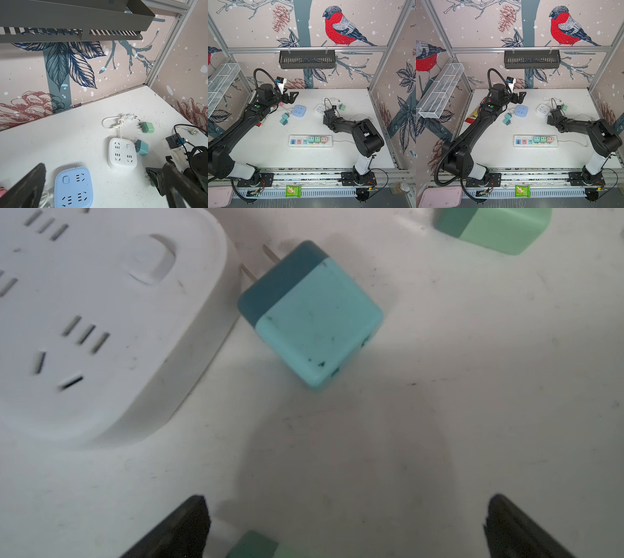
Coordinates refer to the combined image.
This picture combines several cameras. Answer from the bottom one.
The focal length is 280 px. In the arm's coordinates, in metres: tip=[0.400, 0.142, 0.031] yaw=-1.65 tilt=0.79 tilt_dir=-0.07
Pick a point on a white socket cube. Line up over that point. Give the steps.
White socket cube: at (77, 297)
Spot straight below the gripper: (344, 498)
Error right in the image ≈ -0.096 m
Error up in the image ≈ 0.067 m
Image right, in the arm's axes = (cos(yaw), sin(yaw)) = (cos(-1.65), sin(-1.65)) = (-0.079, -0.997)
Image up, in the arm's axes = (-sin(yaw), cos(yaw)) = (0.997, -0.079)
Move = error right × image right + error up × image up = -0.096 × (-0.079, -0.997) + 0.067 × (0.997, -0.079) = (0.074, 0.090) m
New position = tip + move = (0.400, 0.142) + (0.074, 0.090) = (0.474, 0.232) m
Distance to move = √(0.074² + 0.090²) = 0.117 m
Already lined up (within 0.02 m)? 0.117 ≥ 0.02, so no
